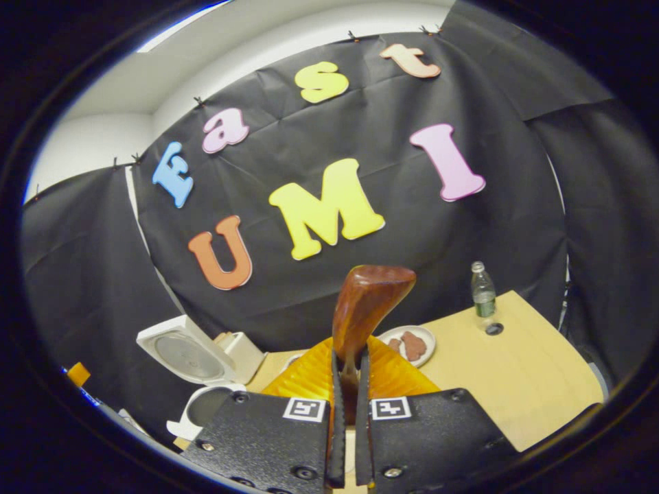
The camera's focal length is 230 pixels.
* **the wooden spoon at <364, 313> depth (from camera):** 9.6 centimetres
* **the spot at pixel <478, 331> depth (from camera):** 48.3 centimetres
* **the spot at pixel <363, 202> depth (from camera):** 75.5 centimetres
